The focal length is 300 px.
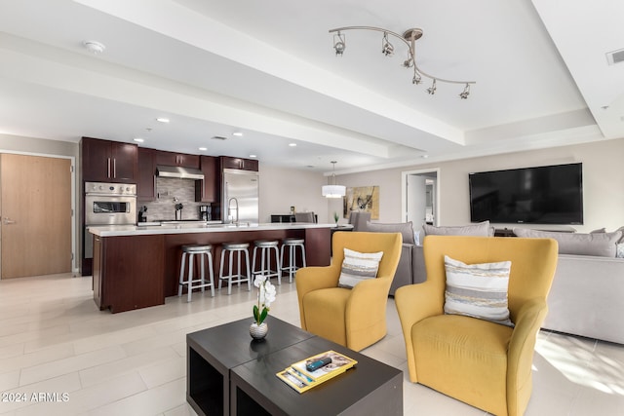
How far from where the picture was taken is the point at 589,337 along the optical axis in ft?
8.55

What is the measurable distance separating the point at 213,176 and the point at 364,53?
191 inches

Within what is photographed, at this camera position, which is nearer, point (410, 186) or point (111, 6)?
point (111, 6)

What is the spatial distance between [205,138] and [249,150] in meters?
1.12

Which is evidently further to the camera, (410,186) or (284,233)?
(410,186)

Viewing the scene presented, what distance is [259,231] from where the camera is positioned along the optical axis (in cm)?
493

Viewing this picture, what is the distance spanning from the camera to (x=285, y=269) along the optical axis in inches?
195

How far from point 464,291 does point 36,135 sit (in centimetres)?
678

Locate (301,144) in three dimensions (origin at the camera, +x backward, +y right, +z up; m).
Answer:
(-5.61, -0.19, 1.17)

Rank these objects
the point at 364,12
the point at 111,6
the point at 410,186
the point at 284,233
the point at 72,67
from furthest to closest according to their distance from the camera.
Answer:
the point at 410,186 > the point at 284,233 > the point at 72,67 > the point at 364,12 > the point at 111,6

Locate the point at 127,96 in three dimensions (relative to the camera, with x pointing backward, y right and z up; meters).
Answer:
(-3.39, -2.06, 1.24)

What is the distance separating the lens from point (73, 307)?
3535 millimetres

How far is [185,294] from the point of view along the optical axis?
411 cm

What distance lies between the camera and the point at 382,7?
221 centimetres

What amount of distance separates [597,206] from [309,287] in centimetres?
522

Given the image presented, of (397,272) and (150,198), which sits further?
(150,198)

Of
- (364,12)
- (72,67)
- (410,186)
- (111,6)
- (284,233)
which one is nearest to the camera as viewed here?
(111,6)

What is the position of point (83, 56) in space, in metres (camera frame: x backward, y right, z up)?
(-2.93, -2.20, 1.45)

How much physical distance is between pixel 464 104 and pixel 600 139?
268 centimetres

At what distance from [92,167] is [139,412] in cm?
473

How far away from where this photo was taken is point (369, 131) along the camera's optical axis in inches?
185

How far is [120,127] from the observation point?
440cm

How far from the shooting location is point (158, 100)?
3.61m
